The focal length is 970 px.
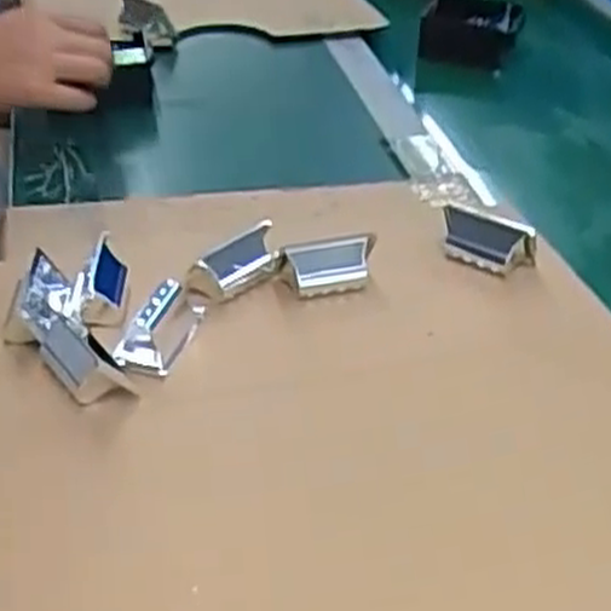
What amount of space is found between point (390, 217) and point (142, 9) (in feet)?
1.537

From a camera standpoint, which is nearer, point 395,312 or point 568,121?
point 395,312

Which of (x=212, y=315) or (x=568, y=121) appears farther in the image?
(x=568, y=121)

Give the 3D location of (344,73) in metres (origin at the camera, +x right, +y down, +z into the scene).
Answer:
(0.039, -0.230, 0.992)

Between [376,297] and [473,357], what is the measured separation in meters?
0.086

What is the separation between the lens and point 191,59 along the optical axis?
3.180ft

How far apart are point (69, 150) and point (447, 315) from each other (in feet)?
1.202

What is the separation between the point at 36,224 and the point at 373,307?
25.8cm

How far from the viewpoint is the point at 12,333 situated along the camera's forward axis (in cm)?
55.7

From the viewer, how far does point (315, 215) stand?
0.684 m

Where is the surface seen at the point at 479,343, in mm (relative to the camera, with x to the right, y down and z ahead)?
(103, 23, 570)

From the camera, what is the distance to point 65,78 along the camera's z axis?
2.511ft

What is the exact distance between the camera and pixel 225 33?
1.008 meters

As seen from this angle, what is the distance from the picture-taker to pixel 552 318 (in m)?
0.577

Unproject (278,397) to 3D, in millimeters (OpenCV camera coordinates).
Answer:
(-15, 52, 536)

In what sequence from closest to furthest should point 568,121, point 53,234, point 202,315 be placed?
1. point 202,315
2. point 53,234
3. point 568,121

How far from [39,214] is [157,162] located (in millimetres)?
166

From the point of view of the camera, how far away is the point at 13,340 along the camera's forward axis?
0.565 meters

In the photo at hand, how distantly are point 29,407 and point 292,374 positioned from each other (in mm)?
146

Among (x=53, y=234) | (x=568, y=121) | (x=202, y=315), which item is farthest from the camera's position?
(x=568, y=121)

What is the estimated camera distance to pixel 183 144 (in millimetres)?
860

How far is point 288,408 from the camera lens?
53.1 cm
